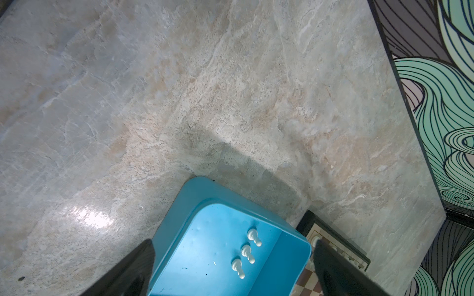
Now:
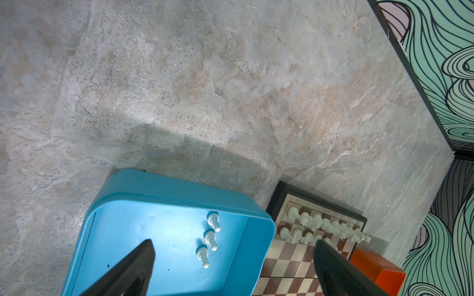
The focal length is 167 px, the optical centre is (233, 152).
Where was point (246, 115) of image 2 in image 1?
[295, 149]
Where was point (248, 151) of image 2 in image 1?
[290, 180]
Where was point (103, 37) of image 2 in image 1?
[215, 73]
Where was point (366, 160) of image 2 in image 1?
[376, 206]
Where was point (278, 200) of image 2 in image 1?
[306, 228]
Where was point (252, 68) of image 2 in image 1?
[307, 113]
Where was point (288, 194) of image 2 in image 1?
[315, 224]
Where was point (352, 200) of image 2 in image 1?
[360, 240]
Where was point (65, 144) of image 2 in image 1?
[166, 148]
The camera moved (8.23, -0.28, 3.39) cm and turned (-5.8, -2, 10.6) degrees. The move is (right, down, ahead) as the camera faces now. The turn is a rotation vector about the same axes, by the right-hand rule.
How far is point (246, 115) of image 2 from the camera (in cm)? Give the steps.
Same point in image 1: (295, 149)
Lens distortion: small
With the camera's turn undone = (295, 149) rotated by (5.8, 2, -10.6) degrees = (299, 120)
Disparity in x = 299 − 246 = 53 px
Pixels from centre = 299 − 233 = 66 px
Depth = (focal length × move right − pixels from centre × move ahead) / disparity = (167 × 8.23 − 66 × 3.39) / 53 = (1374.41 − 223.74) / 53 = 1150.67 / 53 = 21.7 cm
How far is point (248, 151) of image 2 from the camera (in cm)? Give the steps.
Same point in image 1: (290, 180)
Lens distortion: small
With the camera's turn undone = (290, 180) rotated by (5.8, 2, -10.6) degrees = (299, 152)
Disparity in x = 299 − 248 = 51 px
Pixels from centre = 299 − 233 = 66 px
Depth = (focal length × move right − pixels from centre × move ahead) / disparity = (167 × 8.23 − 66 × 3.39) / 51 = (1374.41 − 223.74) / 51 = 1150.67 / 51 = 22.6 cm
